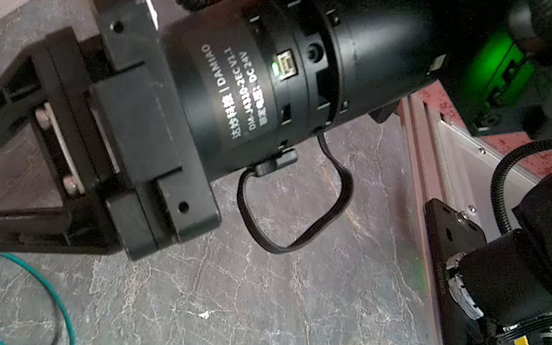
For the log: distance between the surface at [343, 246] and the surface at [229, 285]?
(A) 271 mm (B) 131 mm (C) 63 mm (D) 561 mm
B
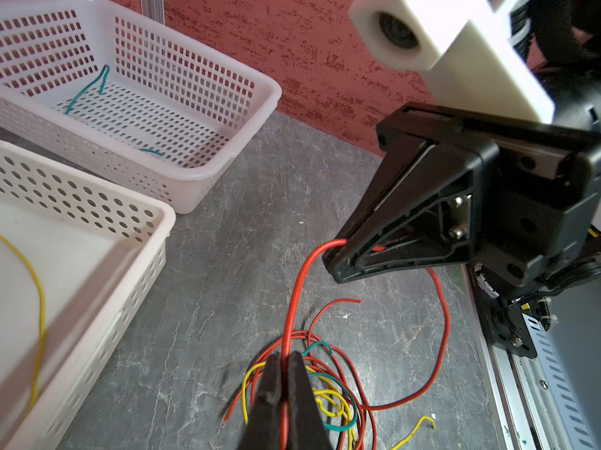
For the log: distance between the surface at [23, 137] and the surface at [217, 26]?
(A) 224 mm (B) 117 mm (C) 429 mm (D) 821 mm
C
